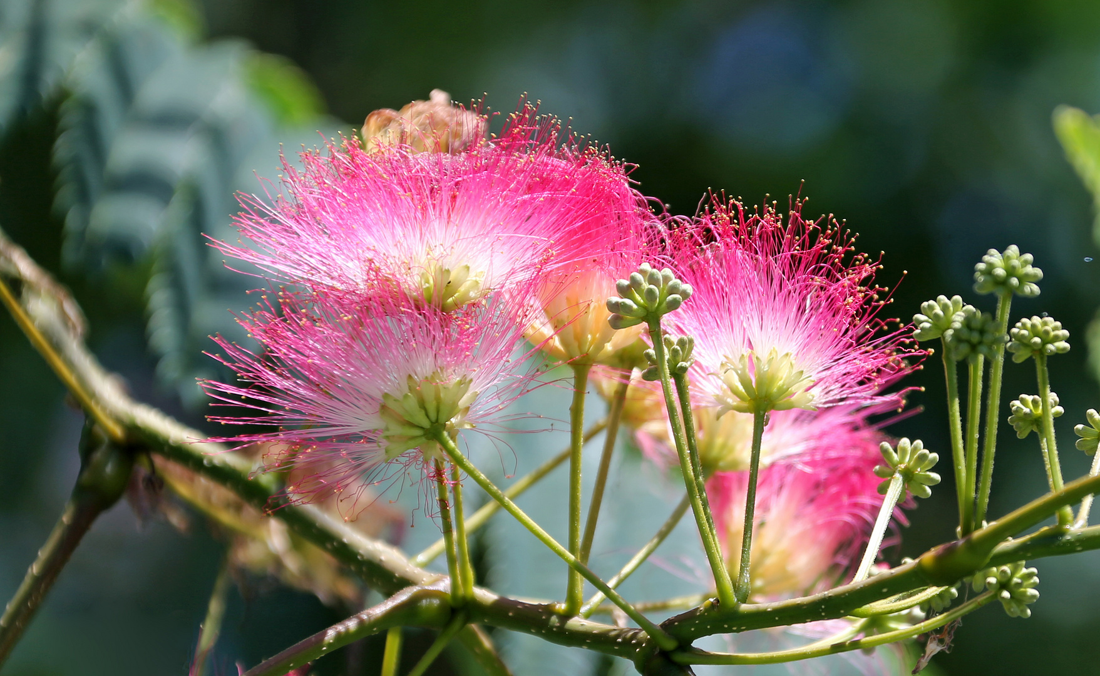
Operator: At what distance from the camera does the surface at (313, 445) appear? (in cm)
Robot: 16.5 cm
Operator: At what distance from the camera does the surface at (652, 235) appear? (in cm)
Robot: 17.5 cm
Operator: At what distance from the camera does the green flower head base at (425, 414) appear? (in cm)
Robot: 16.0 cm
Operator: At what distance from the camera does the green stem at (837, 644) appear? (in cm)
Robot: 15.3 cm
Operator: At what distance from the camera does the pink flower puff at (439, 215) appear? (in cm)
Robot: 17.1 cm
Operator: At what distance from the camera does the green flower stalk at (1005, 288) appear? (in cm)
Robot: 13.7 cm
